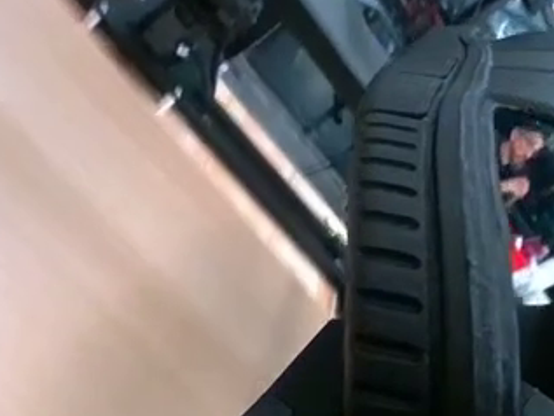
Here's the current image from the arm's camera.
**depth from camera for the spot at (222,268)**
26.6 centimetres

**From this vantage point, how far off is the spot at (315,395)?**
7.3 centimetres

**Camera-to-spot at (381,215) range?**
7.6 centimetres

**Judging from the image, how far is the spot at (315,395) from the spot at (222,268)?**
19.5 centimetres

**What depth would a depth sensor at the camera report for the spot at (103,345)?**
18.0 centimetres

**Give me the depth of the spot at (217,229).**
28.3 centimetres

